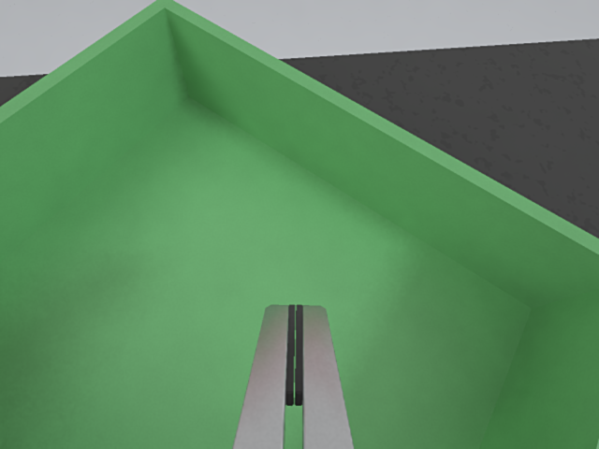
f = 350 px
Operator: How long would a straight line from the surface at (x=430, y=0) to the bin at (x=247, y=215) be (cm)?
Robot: 148.3 centimetres
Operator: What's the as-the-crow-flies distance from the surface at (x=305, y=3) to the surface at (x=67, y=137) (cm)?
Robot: 132.0 centimetres
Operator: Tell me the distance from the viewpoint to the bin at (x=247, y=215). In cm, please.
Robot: 18.6 centimetres
